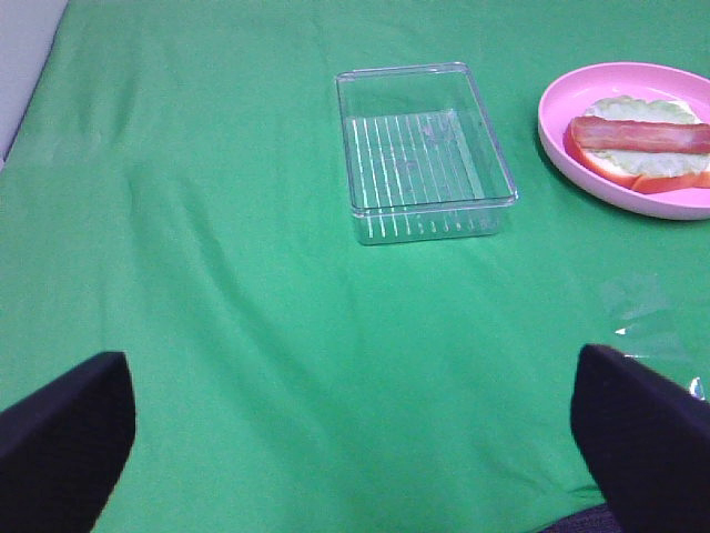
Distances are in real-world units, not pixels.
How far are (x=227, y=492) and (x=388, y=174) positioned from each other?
303mm

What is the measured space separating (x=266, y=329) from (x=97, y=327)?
0.422ft

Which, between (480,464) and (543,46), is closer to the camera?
(480,464)

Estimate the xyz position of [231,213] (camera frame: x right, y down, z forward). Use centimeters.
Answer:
(-10.9, -2.5, 48.9)

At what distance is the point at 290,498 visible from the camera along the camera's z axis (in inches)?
13.30

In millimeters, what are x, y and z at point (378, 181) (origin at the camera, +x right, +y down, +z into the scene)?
(24, -57, 513)

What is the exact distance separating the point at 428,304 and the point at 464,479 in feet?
0.42

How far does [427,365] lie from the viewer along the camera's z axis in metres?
0.39

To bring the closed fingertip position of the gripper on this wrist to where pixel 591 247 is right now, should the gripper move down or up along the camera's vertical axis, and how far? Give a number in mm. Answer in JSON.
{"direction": "up", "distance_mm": 28}

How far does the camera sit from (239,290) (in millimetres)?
435

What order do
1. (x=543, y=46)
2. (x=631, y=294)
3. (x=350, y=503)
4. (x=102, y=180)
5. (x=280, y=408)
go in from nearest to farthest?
(x=350, y=503) < (x=280, y=408) < (x=631, y=294) < (x=102, y=180) < (x=543, y=46)

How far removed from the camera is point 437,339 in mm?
406

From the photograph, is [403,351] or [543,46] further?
[543,46]

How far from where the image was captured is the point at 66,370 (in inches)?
15.54

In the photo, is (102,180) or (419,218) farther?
(102,180)

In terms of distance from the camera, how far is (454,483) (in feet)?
1.12

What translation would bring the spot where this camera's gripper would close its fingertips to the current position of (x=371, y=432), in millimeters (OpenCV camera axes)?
(12, 94, 242)

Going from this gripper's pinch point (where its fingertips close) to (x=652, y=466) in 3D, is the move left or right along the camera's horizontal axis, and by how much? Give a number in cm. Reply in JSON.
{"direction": "right", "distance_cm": 5.1}

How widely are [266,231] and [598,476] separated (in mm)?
388

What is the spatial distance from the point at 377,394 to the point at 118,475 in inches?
10.99

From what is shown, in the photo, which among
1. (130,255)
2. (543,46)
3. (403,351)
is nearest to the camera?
(403,351)

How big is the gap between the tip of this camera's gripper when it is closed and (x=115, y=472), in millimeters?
51

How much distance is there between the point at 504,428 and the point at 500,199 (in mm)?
171

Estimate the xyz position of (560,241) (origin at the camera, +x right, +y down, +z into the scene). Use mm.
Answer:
(176, -1, 464)

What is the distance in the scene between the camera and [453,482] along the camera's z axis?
0.34 metres

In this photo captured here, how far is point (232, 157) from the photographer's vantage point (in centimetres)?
53.8

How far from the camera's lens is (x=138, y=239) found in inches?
18.57
